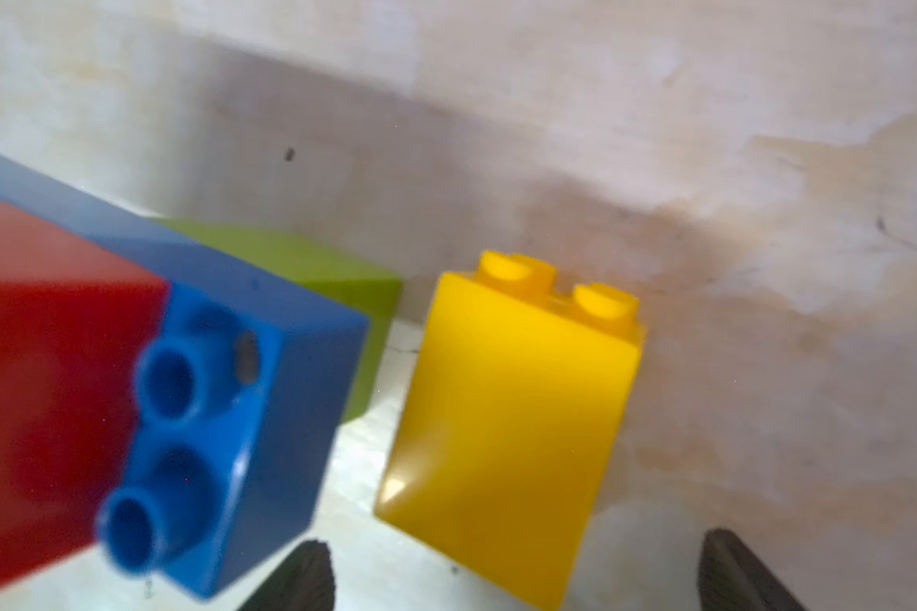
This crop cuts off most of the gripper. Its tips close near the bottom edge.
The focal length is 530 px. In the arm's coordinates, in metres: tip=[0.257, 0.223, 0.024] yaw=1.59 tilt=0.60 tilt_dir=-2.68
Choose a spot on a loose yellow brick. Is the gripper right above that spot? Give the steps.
Loose yellow brick: at (508, 434)
Spot straight below the gripper: (539, 534)
Offset right in the image ≈ 0.003 m
Offset up in the image ≈ 0.026 m
Image right, in the arm's axes = (cos(yaw), sin(yaw)) = (cos(1.59), sin(1.59)) = (-0.019, 1.000)
Image up, in the arm's axes = (-sin(yaw), cos(yaw)) = (-1.000, -0.019)
Move = offset right * image right + offset up * image up = 0.003 * (-0.019, 1.000) + 0.026 * (-1.000, -0.019) = (-0.026, 0.003) m
New position = tip + move = (0.257, 0.223) + (-0.026, 0.003) = (0.231, 0.226) m
Distance to move = sqrt((-0.026)^2 + 0.003^2) = 0.026 m
Lined up (within 0.02 m)? 0.026 >= 0.02, so no
